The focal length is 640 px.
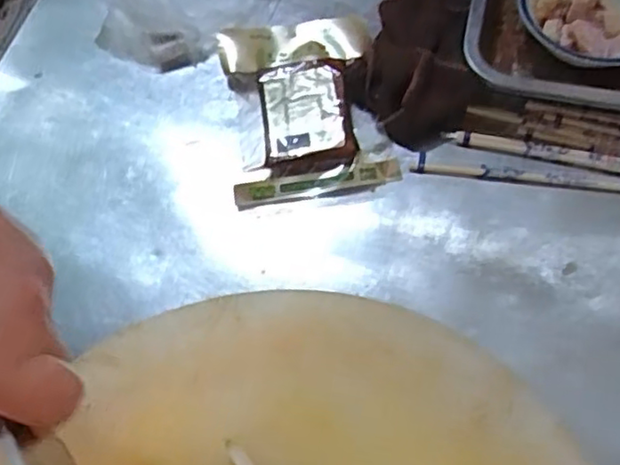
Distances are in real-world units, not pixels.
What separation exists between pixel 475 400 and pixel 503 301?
0.11 m

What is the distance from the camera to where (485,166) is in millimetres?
514

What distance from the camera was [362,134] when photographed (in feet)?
1.78

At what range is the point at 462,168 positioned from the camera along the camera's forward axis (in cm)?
51.7

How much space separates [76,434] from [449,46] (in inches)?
15.42

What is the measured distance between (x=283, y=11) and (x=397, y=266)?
0.937ft

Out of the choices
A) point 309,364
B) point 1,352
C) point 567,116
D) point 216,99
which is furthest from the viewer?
point 216,99

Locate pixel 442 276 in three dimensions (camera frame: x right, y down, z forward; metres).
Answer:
(0.101, 0.033, 0.479)

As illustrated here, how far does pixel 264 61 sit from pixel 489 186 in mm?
226

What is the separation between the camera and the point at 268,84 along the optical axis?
545 millimetres

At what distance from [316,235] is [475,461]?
21.1 centimetres

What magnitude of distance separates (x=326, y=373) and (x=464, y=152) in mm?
232

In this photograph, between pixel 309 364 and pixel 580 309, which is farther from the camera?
pixel 580 309

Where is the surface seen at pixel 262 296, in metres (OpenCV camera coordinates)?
(-0.031, 0.042, 0.427)

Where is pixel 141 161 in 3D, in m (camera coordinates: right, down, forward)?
(-0.143, -0.061, 0.561)

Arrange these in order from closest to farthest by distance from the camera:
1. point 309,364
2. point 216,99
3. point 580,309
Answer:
1. point 309,364
2. point 580,309
3. point 216,99

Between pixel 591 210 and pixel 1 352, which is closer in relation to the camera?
pixel 1 352

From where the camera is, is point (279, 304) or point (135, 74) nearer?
point (279, 304)

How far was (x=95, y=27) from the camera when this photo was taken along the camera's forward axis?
24.34 inches

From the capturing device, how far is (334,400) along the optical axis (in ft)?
1.27

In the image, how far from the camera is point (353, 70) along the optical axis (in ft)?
1.79

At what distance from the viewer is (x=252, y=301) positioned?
426 millimetres

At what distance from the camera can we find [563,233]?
0.48m
